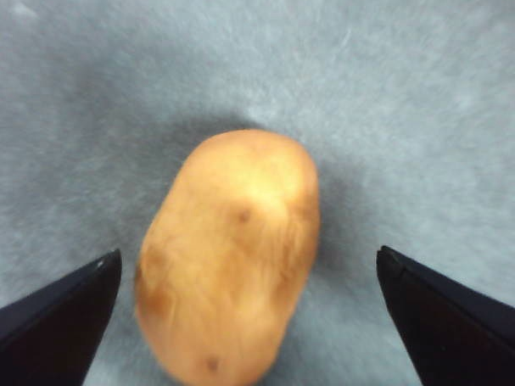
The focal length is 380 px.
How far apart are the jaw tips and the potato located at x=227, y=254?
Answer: 1.6 centimetres
